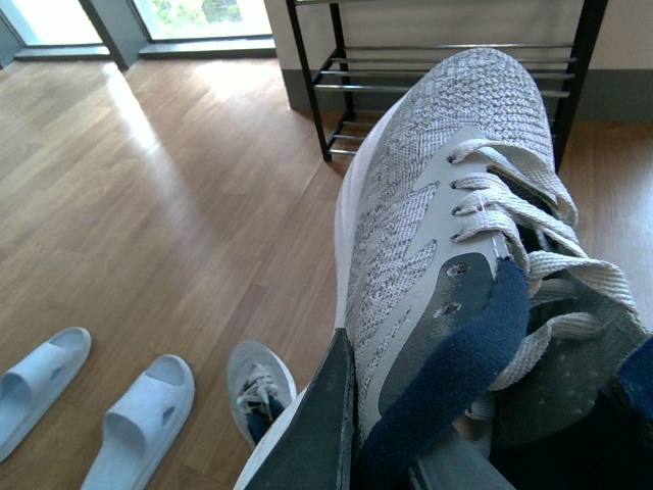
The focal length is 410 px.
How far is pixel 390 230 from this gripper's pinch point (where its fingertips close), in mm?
30

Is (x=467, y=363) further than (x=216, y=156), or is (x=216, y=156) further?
(x=216, y=156)

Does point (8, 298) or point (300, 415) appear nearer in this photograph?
point (300, 415)

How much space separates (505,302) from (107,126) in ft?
5.438

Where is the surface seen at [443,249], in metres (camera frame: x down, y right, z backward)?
(0.000, 0.025, -0.087)

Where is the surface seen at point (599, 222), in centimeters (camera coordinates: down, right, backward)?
(-5.0, 49.2, -72.6)

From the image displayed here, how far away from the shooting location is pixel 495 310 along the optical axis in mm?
66

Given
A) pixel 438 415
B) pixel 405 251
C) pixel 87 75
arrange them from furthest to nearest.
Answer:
1. pixel 87 75
2. pixel 405 251
3. pixel 438 415

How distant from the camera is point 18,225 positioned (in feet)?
3.660

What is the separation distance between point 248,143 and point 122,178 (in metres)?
0.380

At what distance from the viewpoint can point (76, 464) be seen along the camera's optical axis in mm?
640

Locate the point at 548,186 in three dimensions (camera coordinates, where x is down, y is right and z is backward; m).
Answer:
(-0.017, 0.060, -0.109)

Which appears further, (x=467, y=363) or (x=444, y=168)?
(x=444, y=168)

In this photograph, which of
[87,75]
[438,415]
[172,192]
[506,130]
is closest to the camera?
[438,415]

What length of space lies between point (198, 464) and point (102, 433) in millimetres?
195

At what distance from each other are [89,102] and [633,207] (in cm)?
183.6

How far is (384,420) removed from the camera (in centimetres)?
6.4

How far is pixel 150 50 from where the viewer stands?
1786mm

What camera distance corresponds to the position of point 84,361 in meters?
0.776

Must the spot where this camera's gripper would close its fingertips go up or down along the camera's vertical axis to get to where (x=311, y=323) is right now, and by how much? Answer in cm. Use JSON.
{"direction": "down", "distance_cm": 10.7}

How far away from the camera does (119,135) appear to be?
1.368 m

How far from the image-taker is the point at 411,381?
6.9cm

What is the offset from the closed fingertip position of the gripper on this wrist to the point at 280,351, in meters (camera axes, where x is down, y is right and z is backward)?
(0.151, -0.087, -0.591)

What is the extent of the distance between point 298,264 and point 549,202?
718 millimetres

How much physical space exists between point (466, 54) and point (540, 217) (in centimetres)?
9.0

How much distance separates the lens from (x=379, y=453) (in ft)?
0.204

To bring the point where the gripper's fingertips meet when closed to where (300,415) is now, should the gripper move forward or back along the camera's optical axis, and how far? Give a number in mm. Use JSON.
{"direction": "back", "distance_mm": 31}
